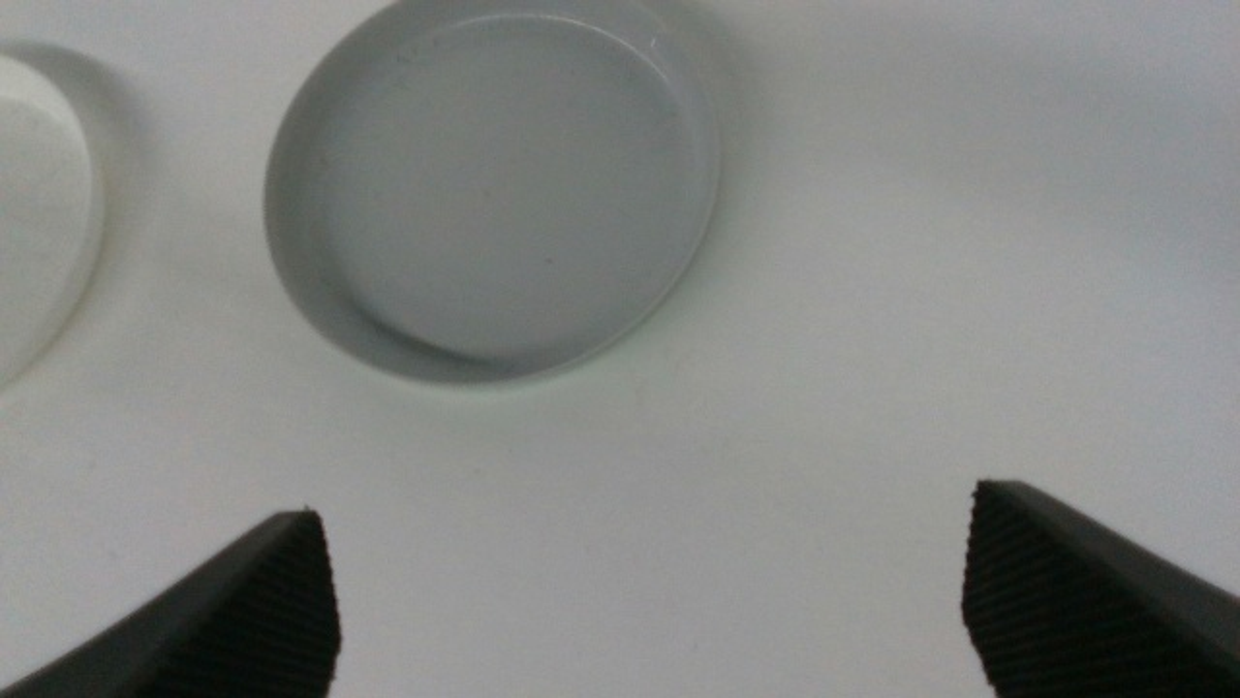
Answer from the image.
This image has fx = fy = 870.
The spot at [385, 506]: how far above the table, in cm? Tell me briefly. Its height is 0.0 cm.
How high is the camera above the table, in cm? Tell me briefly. It's 32.4 cm up.
